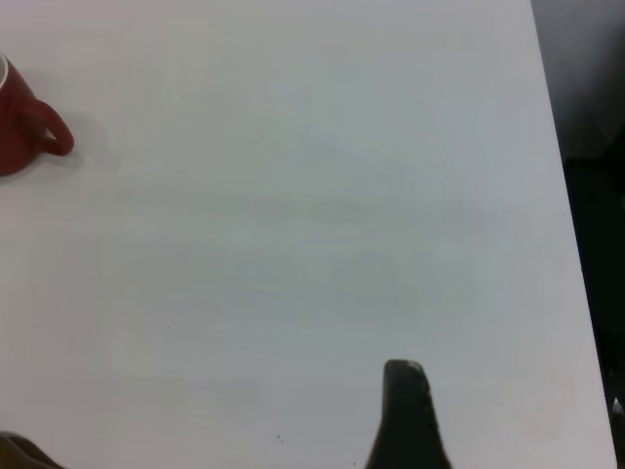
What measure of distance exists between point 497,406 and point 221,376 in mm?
217

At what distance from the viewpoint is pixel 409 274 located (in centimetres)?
51.8

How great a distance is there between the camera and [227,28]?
2.146 feet

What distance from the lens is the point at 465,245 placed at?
0.533m

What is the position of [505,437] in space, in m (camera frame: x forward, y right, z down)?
(0.454, 0.150, 0.150)

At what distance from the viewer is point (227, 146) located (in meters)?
0.578

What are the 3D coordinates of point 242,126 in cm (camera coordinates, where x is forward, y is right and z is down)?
(59.0, -6.4, -11.2)

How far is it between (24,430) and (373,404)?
0.262 m

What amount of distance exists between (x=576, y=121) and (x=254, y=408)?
3.670 feet

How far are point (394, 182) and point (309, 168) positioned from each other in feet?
0.269

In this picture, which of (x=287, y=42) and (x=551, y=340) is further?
(x=287, y=42)

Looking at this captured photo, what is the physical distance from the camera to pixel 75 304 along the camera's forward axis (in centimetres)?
49.4

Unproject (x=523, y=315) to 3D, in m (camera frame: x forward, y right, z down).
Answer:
(0.503, 0.182, 0.064)

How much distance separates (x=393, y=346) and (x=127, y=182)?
283 millimetres

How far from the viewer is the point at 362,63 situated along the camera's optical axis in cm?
63.6

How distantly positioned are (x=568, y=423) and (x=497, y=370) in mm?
63

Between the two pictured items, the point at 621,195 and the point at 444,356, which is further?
the point at 621,195

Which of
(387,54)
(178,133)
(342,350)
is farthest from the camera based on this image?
(387,54)

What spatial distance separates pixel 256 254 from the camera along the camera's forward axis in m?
0.522

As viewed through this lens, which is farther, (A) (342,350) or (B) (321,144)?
(B) (321,144)

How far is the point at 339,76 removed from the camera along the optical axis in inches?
24.64

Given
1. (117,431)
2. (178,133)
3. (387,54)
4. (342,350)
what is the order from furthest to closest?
1. (387,54)
2. (178,133)
3. (342,350)
4. (117,431)

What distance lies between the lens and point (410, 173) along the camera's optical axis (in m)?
0.569
